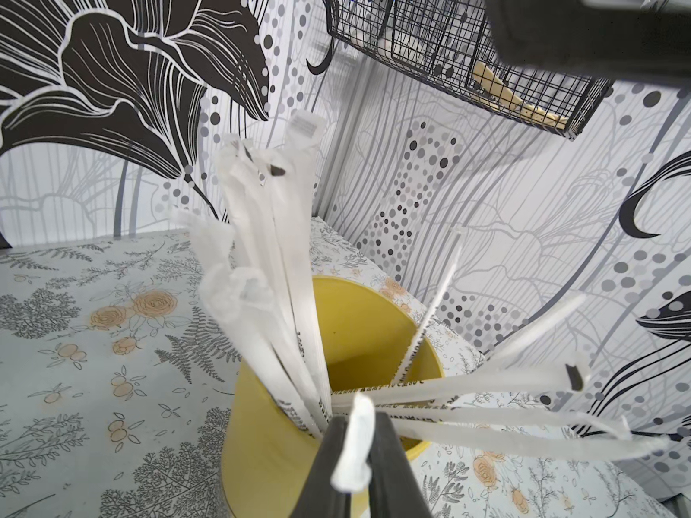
How far does the point at 661,175 lie from the point of view of this shot (cm)? Leave out the unit.
34.5
Is the camera closer to the point at 30,456 than to the point at 87,225?
yes
Along the optical axis, what's the offset from the point at 99,119 to the point at 637,423 (cm)? Leave out the unit.
6.1
Compute the depth of the point at 229,397 in camera coordinates. (Unit: cm) Leave out the unit.
27.5
So how far is the point at 637,423 from the point at 229,397 (cm)? Leave out the unit.
54.6
Distance of the point at 650,178 from the lens (cm)? Leave out the unit.
35.2
